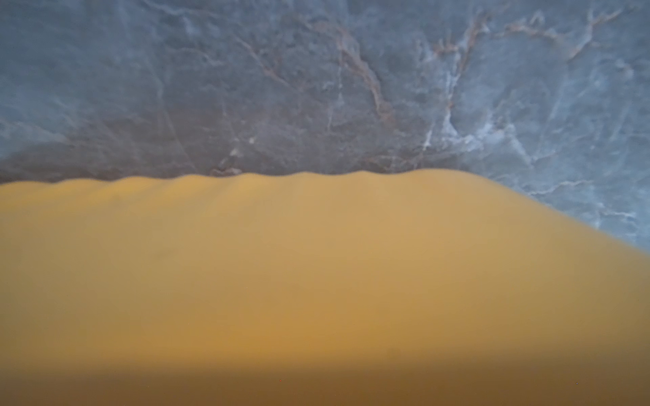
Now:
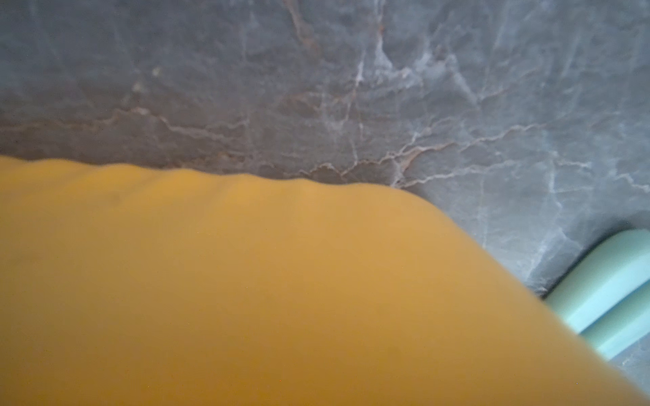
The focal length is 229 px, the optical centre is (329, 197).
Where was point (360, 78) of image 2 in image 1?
[427, 144]
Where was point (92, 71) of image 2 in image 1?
[199, 140]
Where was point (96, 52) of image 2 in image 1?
[205, 125]
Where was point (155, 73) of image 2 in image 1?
[252, 141]
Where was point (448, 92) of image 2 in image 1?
[505, 155]
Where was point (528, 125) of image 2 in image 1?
[576, 181]
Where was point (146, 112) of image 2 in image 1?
[238, 171]
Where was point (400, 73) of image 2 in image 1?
[463, 139]
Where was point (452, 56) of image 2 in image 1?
[511, 125]
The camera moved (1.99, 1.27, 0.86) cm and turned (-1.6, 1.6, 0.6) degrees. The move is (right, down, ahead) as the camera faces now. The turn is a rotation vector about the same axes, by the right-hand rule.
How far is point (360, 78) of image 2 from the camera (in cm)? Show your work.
Same point in image 1: (427, 144)
Lens distortion: small, but non-square pixels can throw off triangulation
Depth by eye ≈ 6.3 cm
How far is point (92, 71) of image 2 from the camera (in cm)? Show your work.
Same point in image 1: (199, 140)
Lens distortion: small, but non-square pixels can throw off triangulation
Depth by eye ≈ 5.9 cm
